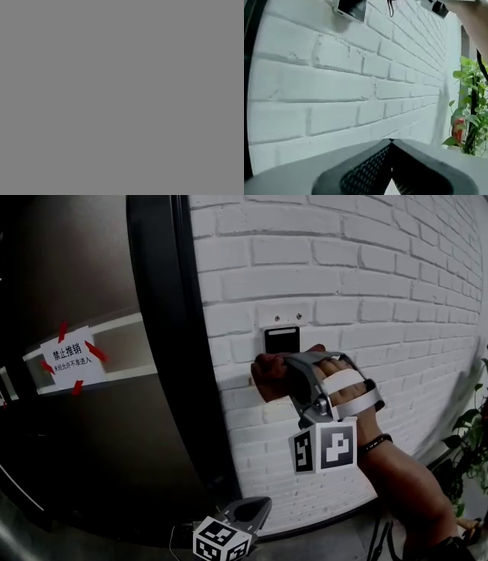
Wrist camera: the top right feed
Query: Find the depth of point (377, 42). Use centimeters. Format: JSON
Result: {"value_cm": 36.6}
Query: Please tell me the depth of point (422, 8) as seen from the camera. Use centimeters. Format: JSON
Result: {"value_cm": 58.5}
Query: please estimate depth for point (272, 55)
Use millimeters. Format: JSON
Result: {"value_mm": 189}
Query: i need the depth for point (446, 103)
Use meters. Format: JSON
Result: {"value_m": 1.431}
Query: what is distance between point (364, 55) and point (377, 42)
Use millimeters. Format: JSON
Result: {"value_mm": 66}
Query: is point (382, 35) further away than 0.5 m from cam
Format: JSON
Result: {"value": false}
